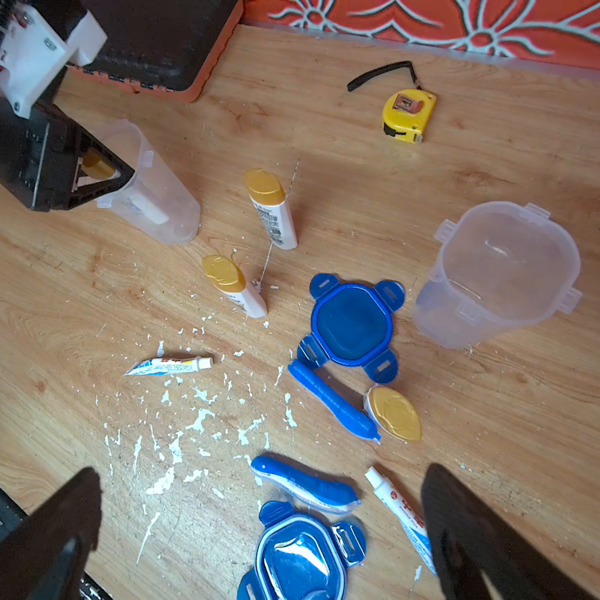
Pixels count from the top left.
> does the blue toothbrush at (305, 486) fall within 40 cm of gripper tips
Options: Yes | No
Yes
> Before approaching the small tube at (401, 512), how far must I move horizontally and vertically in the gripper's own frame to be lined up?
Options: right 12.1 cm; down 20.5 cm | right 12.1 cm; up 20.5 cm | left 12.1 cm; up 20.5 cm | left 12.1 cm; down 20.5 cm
right 12.1 cm; down 20.5 cm
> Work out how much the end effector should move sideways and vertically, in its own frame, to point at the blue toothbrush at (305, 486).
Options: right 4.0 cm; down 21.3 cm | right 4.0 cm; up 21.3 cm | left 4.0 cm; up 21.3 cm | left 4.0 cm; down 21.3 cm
right 4.0 cm; down 21.3 cm
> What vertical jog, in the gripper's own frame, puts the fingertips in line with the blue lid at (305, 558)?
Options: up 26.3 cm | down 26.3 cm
down 26.3 cm
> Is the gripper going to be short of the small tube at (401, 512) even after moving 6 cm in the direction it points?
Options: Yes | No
Yes
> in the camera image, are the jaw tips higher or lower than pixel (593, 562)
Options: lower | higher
higher
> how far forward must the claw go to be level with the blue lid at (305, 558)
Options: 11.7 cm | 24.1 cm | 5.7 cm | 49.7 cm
11.7 cm
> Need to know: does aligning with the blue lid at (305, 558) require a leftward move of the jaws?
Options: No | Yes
No
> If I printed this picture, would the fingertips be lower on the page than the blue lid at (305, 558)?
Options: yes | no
no
